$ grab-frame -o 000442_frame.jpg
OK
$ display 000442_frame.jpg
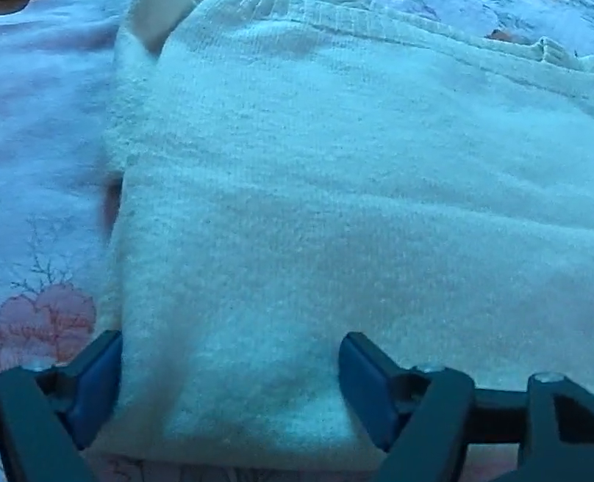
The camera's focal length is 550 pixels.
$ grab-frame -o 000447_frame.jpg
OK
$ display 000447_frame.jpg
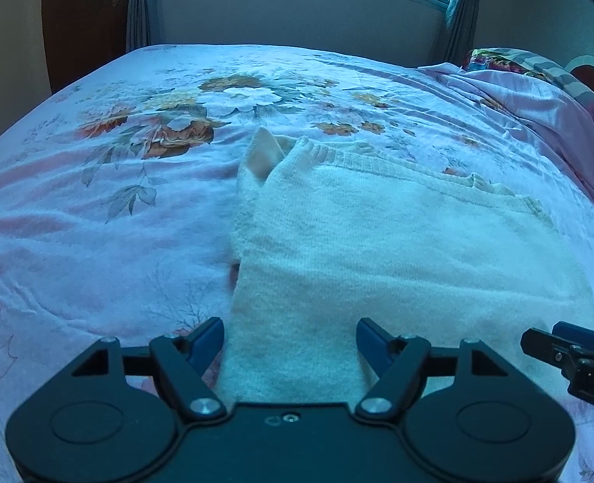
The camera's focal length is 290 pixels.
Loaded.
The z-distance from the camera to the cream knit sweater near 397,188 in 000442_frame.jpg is 8.4 in.
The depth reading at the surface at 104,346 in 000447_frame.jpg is 3.1 in.
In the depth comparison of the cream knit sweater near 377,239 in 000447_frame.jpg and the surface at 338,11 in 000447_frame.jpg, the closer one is the cream knit sweater near 377,239 in 000447_frame.jpg.
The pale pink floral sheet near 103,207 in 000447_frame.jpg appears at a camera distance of 9.0 in.
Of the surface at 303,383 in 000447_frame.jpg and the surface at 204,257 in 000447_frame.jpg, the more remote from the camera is the surface at 204,257 in 000447_frame.jpg.
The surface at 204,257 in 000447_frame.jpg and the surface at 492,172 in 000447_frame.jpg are 16.6 in apart.
